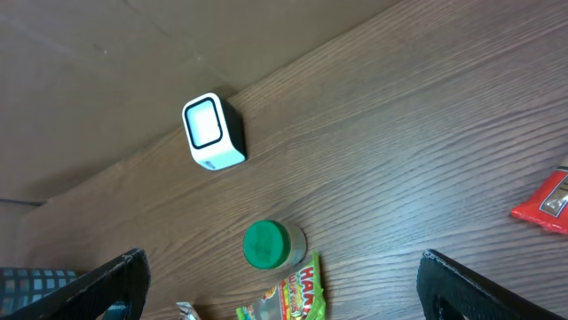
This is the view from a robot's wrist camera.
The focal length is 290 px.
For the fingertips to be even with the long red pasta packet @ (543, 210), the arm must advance 7.4 in.
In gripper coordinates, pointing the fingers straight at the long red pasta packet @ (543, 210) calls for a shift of 11.1 in right and 4.2 in down.
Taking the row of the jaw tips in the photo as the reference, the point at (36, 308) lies below it.
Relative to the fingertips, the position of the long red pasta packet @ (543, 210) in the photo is higher.
